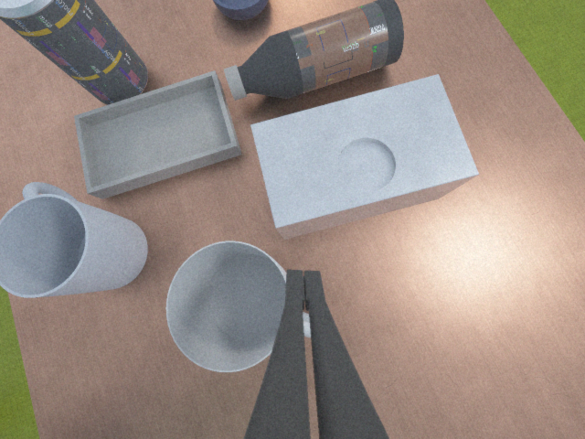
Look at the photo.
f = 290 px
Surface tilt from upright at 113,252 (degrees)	1
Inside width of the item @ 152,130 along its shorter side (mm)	79
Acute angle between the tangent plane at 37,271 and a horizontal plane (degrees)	89
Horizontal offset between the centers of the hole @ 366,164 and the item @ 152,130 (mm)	211
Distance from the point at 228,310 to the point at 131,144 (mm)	204
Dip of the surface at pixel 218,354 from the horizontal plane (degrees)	87
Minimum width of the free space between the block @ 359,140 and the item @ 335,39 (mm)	48
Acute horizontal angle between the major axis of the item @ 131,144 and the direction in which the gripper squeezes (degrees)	20
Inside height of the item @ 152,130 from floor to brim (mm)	17
